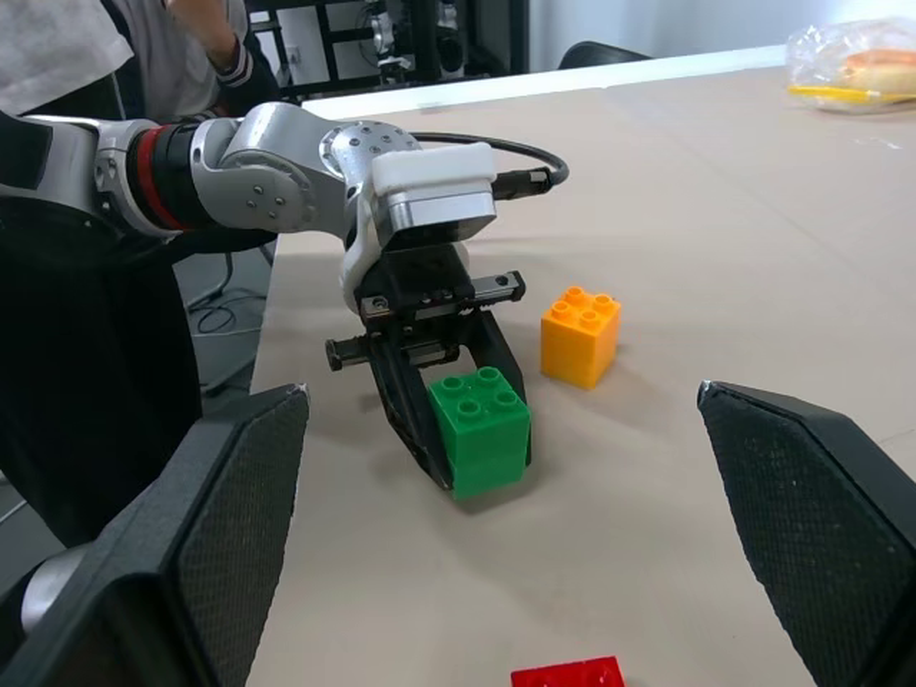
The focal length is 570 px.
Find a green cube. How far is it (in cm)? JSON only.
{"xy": [484, 421], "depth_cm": 21.1}
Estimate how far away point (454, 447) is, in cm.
21.1
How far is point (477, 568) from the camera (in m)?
0.219
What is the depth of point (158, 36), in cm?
105.1
